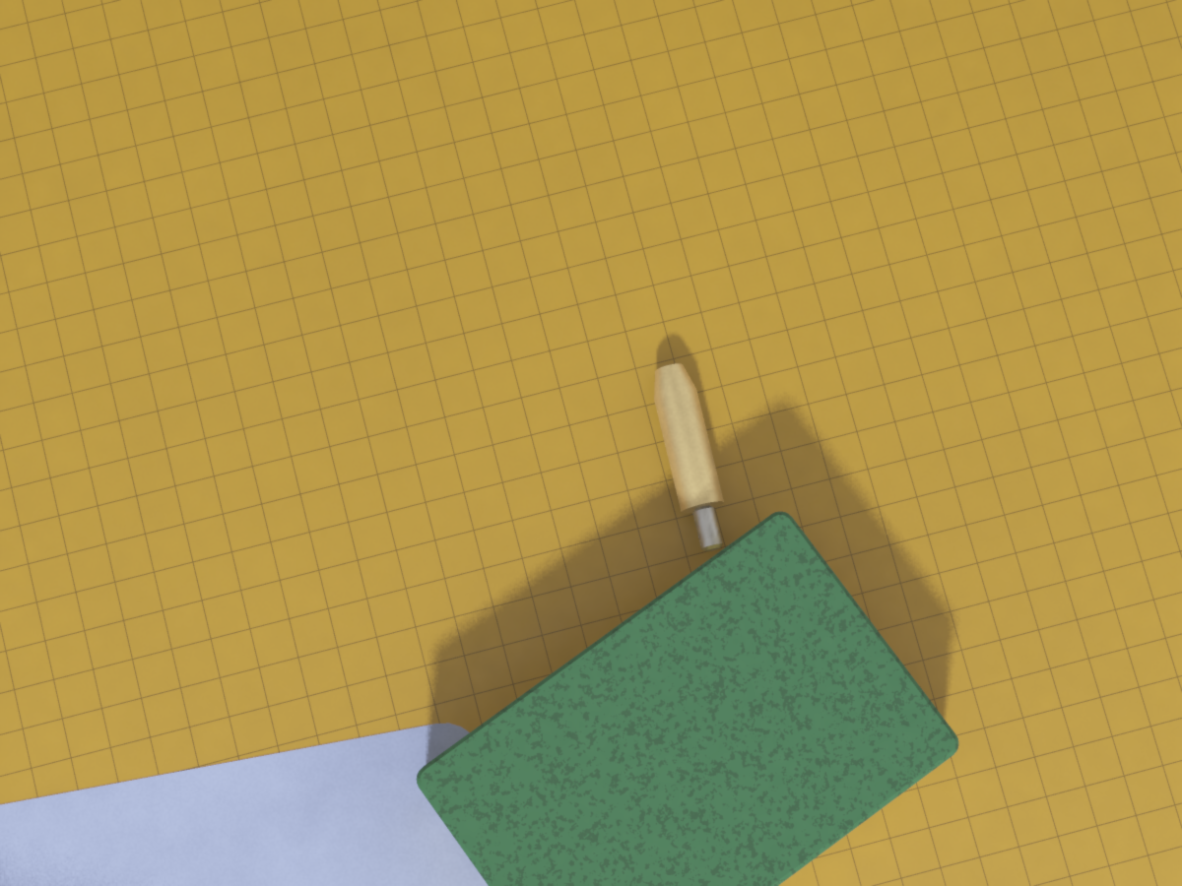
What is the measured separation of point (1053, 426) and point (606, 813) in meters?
0.15

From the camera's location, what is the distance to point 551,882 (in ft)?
1.91

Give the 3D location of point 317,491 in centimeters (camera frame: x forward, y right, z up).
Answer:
(63.3, -6.9, -1.2)

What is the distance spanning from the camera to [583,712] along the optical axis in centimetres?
59.1

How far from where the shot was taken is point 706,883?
58.4cm

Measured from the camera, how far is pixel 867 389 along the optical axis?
63.9 cm

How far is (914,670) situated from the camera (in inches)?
24.59

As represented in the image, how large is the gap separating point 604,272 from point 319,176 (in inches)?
3.07

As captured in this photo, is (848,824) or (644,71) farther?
(644,71)

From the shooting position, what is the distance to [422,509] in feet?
2.08

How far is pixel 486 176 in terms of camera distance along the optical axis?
65.0 cm

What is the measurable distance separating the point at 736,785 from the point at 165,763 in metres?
0.14

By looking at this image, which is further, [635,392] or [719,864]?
[635,392]

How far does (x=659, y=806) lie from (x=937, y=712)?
6.9cm

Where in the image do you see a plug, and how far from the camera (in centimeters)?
(689, 451), 62.4 centimeters

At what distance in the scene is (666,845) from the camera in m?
0.58

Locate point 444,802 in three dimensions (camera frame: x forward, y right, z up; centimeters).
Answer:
(58.7, -3.4, -8.4)
